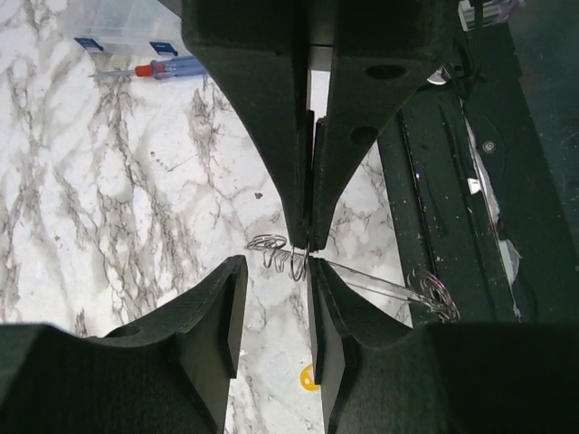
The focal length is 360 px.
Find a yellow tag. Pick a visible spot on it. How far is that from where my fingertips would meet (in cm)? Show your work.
Where the fingertips would meet: at (276, 266), depth ~ 14.9 cm
Yellow tag: at (306, 377), depth ~ 35.1 cm
Forward = object depth - fingertip depth = 35.1 - 14.9 = 20.2 cm
Right of the fingertips ~ 2.0 cm
Down from the fingertips ~ 13.6 cm
Straight-line distance = sqrt(forward**2 + right**2 + down**2) = sqrt(20.2**2 + 2.0**2 + 13.6**2) = 24.4 cm
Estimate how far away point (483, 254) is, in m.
0.34
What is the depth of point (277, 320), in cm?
37.0
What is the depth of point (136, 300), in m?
0.41
